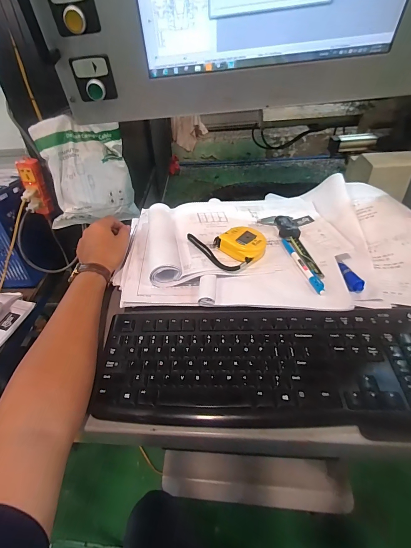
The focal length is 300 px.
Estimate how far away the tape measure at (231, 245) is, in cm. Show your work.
Endpoints: (195, 246), (265, 237)
True span ≈ 11.8 cm
Apparent span = √((265 − 195)² + (246 − 237)²) = 71 px
Depth = focal length × true span ÷ apparent span = 300 × 11.8 ÷ 71 = 49.9 cm
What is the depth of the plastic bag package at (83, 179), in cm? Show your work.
Endpoints: (64, 114), (90, 223)
True span ≈ 27.6 cm
Apparent span = √((90 − 64)² + (223 − 114)²) = 112 px
Depth = focal length × true span ÷ apparent span = 300 × 27.6 ÷ 112 = 73.9 cm
